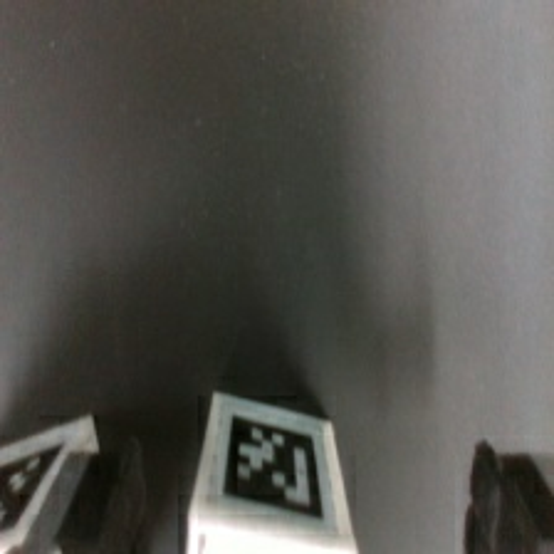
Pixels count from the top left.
Next, the distance between point (x=216, y=327) and point (x=221, y=221). [cm]
1.5 cm

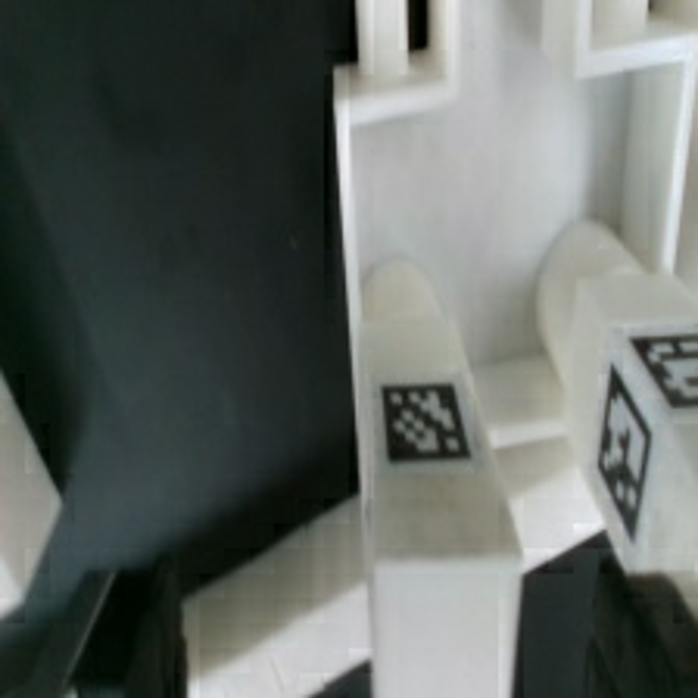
Next, the distance between point (x=431, y=350) and point (x=79, y=179). [cm]
12.2 cm

